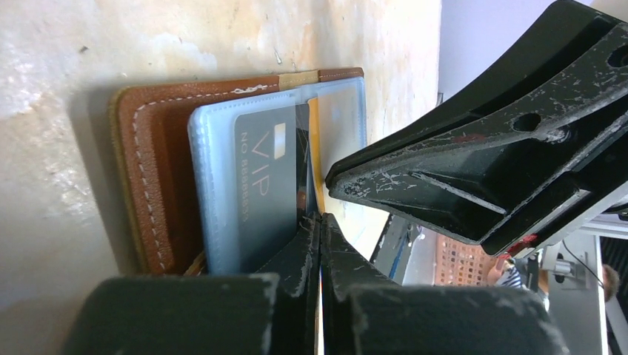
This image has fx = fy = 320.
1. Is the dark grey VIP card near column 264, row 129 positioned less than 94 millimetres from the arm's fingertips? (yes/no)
yes
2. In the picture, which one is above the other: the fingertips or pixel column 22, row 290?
the fingertips
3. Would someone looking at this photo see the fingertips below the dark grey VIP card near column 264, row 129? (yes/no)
yes
